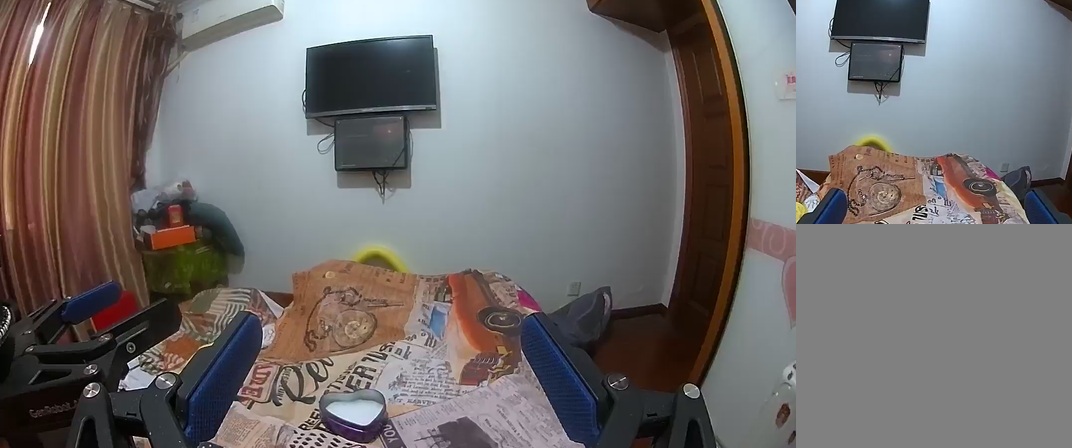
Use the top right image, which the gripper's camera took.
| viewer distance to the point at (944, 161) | 1.063 m |
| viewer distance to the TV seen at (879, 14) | 1.457 m |
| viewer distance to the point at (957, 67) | 1.702 m |
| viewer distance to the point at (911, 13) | 1.509 m |
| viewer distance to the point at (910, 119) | 1.676 m |
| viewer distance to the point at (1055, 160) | 2.080 m |
